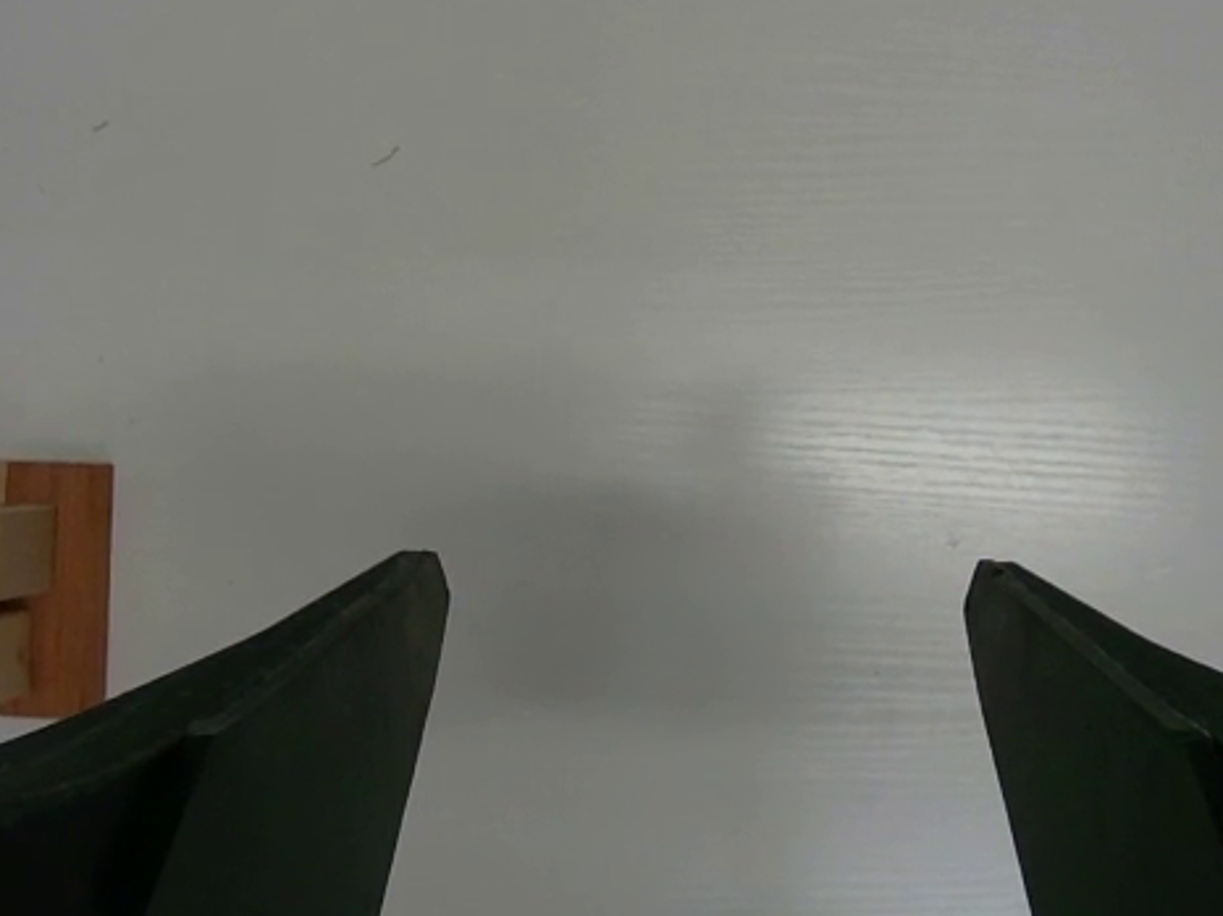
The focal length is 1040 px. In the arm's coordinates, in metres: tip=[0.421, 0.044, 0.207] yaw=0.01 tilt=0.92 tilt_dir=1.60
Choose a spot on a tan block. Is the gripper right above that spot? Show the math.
Tan block: pixel (19, 534)
Spot straight below the gripper: (721, 537)
Gap right in the picture: about -0.232 m
Gap up in the picture: about 0.003 m
Picture right, in the arm's axes = (cos(yaw), sin(yaw)) = (cos(0.01), sin(0.01)) = (1.000, 0.010)
Picture up, in the arm's axes = (-sin(yaw), cos(yaw)) = (-0.010, 1.000)
Move = gap right * picture right + gap up * picture up = -0.232 * (1.000, 0.010) + 0.003 * (-0.010, 1.000) = (-0.232, 0.001) m
New position = tip + move = (0.421, 0.044) + (-0.232, 0.001) = (0.189, 0.045) m
Distance to move = sqrt((-0.232)^2 + 0.001^2) = 0.232 m
Lined up (within 0.02 m)? 0.232 >= 0.02, so no
